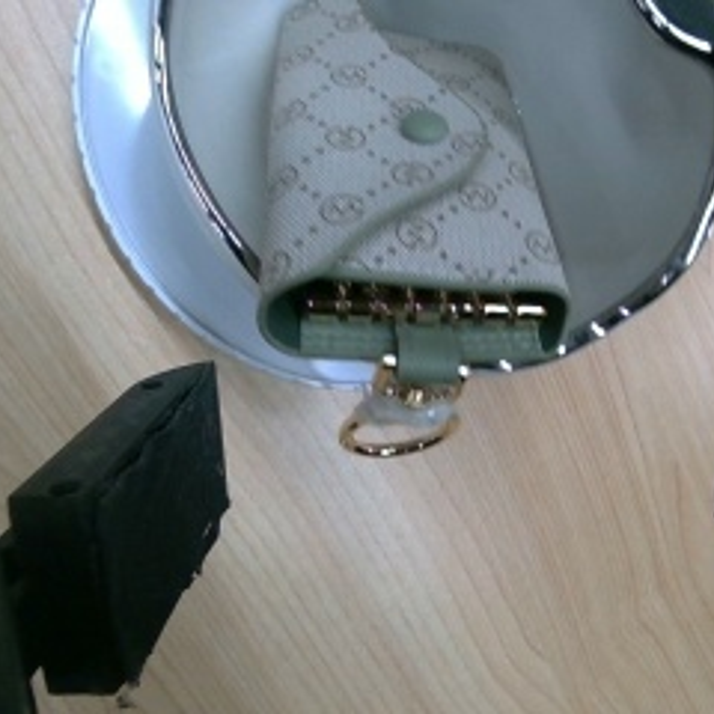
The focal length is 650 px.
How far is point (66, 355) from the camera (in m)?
0.187
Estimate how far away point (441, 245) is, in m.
0.128
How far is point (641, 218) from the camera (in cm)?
15.0
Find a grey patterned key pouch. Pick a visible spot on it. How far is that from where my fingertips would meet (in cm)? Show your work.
Where the fingertips would meet: at (466, 394), depth: about 11.2 cm
Grey patterned key pouch: at (415, 278), depth: about 12.5 cm
Ahead = object depth - fingertip depth = 12.5 - 11.2 = 1.3 cm
Right of the fingertips: about -0.9 cm
Down from the fingertips: about -2.2 cm
Straight-line distance = sqrt(ahead^2 + right^2 + down^2) = sqrt(1.3^2 + (-0.9)^2 + (-2.2)^2) = 2.7 cm
